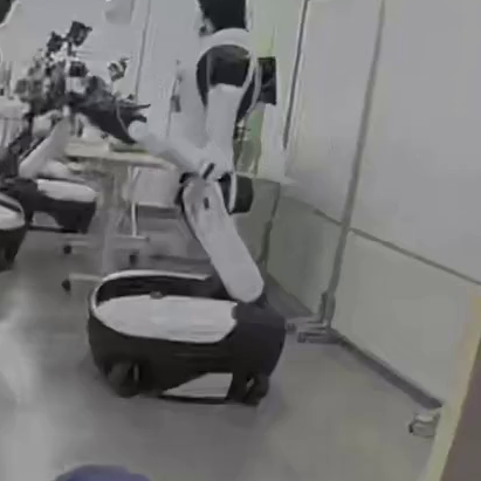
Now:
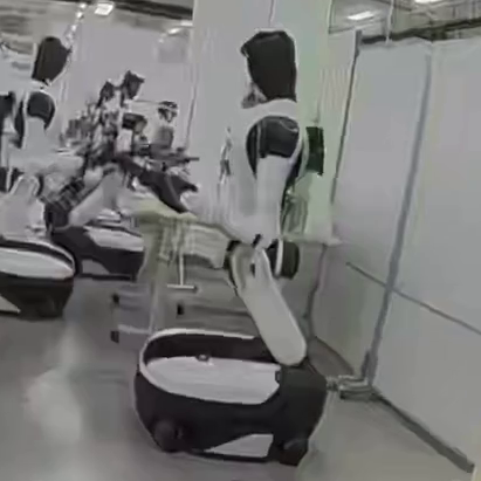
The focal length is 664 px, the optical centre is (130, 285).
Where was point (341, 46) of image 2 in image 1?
out of view
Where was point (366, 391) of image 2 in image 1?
[325, 333]
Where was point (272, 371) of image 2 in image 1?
[228, 308]
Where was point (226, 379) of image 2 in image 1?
[182, 318]
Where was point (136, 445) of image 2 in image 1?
[92, 390]
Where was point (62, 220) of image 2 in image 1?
[11, 172]
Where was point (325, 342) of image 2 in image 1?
[282, 284]
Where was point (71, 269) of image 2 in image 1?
[22, 220]
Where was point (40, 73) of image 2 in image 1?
out of view
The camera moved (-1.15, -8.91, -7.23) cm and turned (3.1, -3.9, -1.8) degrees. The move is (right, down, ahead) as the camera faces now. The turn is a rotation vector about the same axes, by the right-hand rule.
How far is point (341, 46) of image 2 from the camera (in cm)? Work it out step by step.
Match in image 1: out of view, so can't triangulate
Depth ≈ 375.2 cm
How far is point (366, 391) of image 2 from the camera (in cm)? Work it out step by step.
Match in image 1: (325, 333)
Lens distortion: too large to triangulate
Depth ≈ 316.0 cm
